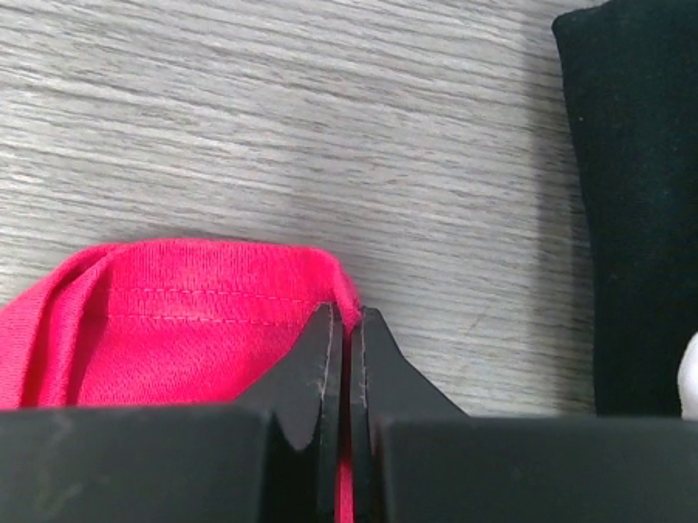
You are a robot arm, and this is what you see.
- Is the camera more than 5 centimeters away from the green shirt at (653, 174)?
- Yep.
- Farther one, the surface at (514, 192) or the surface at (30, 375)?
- The surface at (514, 192).
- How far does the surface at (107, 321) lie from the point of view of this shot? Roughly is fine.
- Roughly 15 centimeters.
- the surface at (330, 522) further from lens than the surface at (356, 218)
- Nope.
